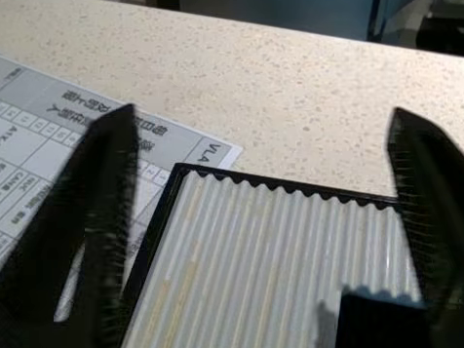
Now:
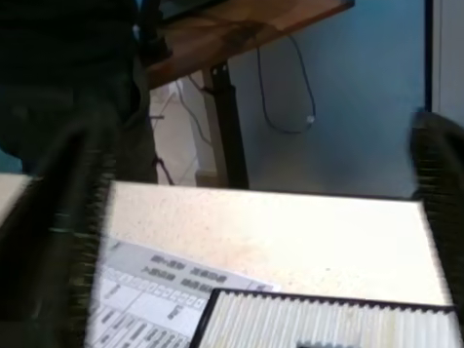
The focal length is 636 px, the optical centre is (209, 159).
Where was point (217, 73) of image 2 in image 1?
out of view
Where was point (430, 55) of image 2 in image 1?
out of view
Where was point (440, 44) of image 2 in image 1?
out of view
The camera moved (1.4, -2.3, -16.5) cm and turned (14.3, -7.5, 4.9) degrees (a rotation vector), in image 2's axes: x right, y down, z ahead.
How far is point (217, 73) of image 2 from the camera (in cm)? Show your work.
In image 1: out of view, so can't triangulate
Depth ≈ 148.1 cm
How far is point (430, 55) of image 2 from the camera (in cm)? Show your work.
In image 1: out of view, so can't triangulate
Depth ≈ 173.8 cm
